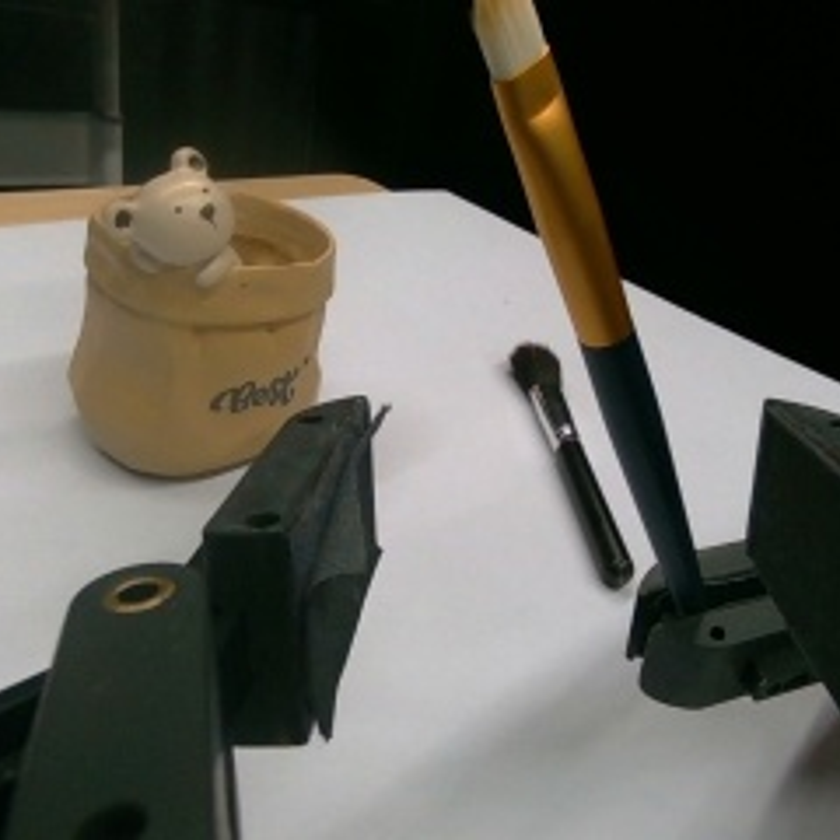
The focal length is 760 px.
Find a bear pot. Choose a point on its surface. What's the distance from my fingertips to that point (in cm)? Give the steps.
Where the fingertips would meet: at (555, 471), depth ~ 11.4 cm
Bear pot: at (201, 330), depth ~ 22.9 cm
Ahead = object depth - fingertip depth = 22.9 - 11.4 = 11.5 cm
Right of the fingertips ~ -9.7 cm
Down from the fingertips ~ -3.5 cm
Distance = sqrt(ahead**2 + right**2 + down**2) = sqrt(11.5**2 + (-9.7)**2 + (-3.5)**2) = 15.4 cm
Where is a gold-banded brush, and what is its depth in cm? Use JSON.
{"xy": [572, 264], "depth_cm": 8.7}
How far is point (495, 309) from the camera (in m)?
0.44
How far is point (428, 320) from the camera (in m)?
0.41
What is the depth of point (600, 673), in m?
0.23
